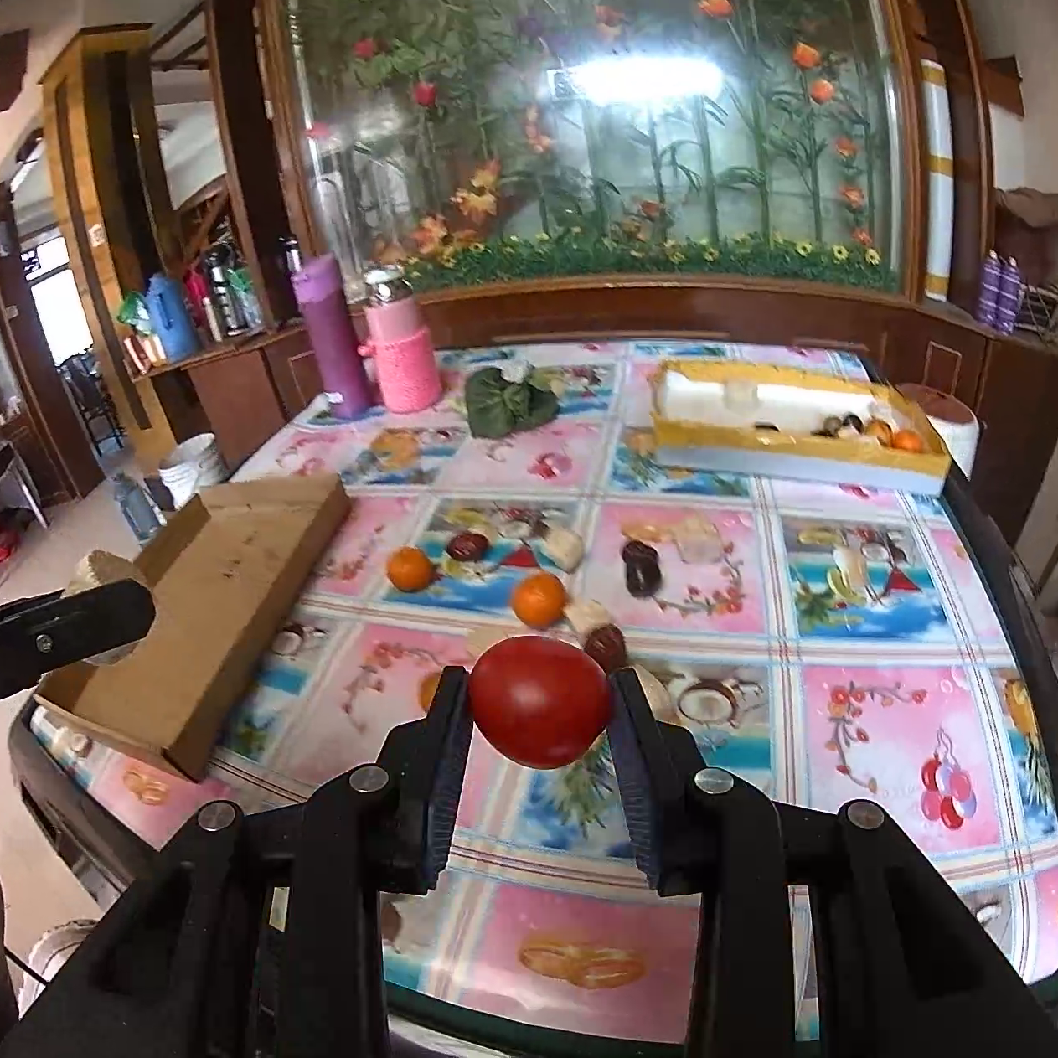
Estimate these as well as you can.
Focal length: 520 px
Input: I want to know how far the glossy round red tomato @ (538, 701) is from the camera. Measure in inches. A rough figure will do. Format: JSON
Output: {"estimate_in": 4}
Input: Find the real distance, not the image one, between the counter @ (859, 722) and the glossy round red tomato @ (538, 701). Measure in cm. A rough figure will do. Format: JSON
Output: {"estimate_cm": 24}
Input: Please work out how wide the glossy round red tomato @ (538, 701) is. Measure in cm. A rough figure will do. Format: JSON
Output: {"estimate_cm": 3}
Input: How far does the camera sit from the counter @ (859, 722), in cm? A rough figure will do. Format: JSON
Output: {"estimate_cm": 24}
